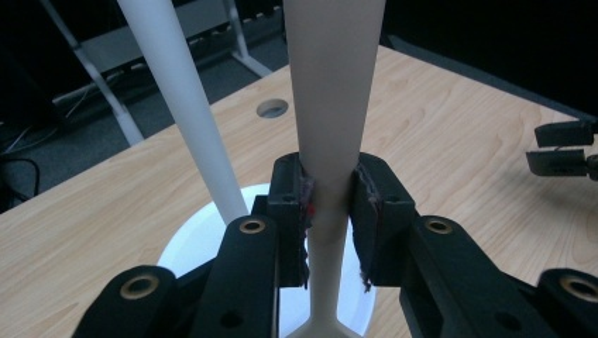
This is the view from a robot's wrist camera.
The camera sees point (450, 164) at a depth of 35.4 cm.
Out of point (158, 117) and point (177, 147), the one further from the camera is point (158, 117).
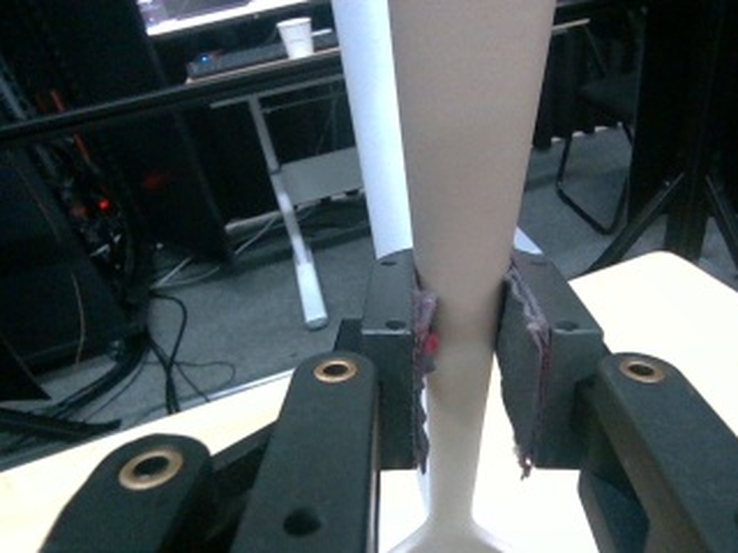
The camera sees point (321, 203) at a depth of 235.9 cm.
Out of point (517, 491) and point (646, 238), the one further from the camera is point (646, 238).
